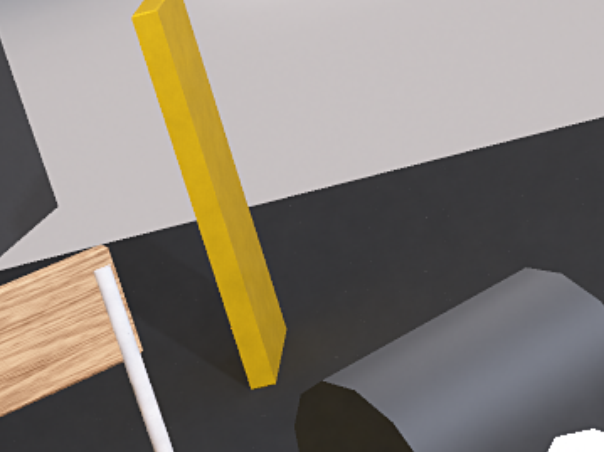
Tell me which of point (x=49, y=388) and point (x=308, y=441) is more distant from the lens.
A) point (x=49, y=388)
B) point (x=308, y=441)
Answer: A) point (x=49, y=388)
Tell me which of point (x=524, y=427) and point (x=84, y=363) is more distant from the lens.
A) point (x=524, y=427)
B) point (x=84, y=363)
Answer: B) point (x=84, y=363)
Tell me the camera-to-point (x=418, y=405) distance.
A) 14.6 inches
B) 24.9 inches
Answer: B) 24.9 inches
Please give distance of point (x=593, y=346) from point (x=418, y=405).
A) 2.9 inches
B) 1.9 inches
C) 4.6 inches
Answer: A) 2.9 inches
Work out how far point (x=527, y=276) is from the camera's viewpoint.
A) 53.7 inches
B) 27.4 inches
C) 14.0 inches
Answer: B) 27.4 inches
